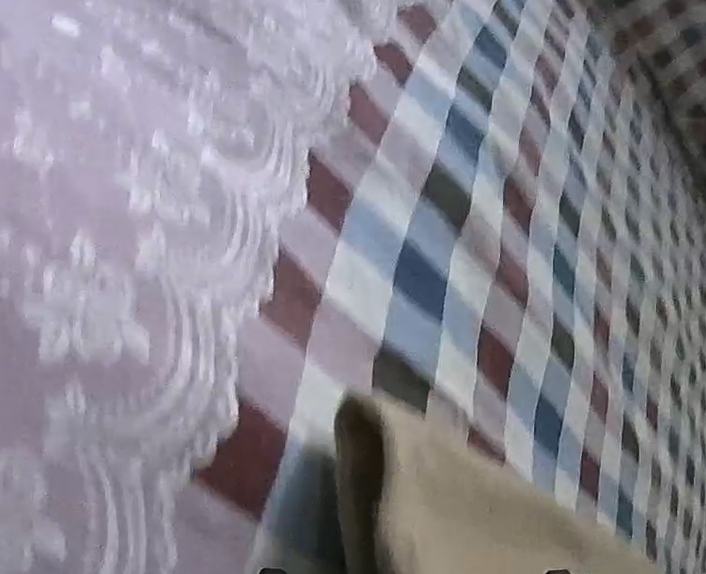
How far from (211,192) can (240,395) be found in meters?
0.047

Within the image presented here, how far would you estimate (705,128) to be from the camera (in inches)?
25.14

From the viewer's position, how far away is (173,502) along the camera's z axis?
102 mm

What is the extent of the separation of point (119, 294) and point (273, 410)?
4.3 centimetres

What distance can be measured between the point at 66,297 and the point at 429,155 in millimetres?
144

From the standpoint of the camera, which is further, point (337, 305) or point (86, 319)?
point (337, 305)

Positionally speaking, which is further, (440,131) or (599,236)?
(599,236)

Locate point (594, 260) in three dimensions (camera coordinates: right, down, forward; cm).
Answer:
(13.3, -1.9, 30.5)

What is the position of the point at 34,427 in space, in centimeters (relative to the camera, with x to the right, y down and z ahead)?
(-5.6, 2.1, 8.8)

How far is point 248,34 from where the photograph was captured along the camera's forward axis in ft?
0.521

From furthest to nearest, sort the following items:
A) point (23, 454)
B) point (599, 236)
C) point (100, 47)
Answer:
point (599, 236) → point (100, 47) → point (23, 454)

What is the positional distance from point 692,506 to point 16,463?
422 mm

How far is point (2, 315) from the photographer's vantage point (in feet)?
0.291

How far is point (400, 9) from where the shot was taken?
0.236 meters

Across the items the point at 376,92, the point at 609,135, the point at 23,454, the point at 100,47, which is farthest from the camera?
the point at 609,135

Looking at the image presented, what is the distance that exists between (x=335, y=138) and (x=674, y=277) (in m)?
0.398

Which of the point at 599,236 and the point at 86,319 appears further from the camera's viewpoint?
the point at 599,236

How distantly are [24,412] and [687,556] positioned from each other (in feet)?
1.331

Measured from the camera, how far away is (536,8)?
37.8 cm

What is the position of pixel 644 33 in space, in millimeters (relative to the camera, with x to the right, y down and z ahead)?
(317, -317, 568)

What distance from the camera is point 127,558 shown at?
0.092m

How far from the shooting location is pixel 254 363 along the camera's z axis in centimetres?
12.7

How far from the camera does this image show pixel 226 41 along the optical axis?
0.150 meters
